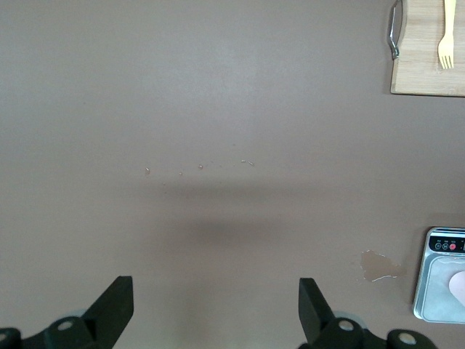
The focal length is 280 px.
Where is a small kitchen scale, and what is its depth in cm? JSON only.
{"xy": [439, 296], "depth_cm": 55.9}
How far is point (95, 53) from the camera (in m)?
0.50
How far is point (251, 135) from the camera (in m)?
0.53
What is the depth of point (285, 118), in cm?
52.7
